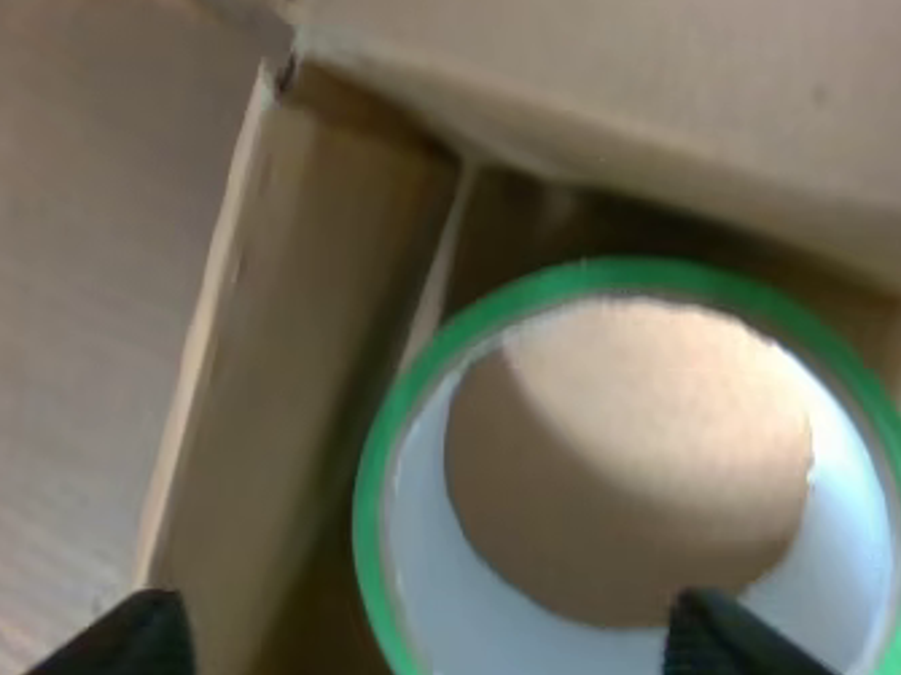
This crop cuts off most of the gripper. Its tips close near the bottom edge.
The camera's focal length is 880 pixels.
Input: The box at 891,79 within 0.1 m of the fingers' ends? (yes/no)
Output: Yes.
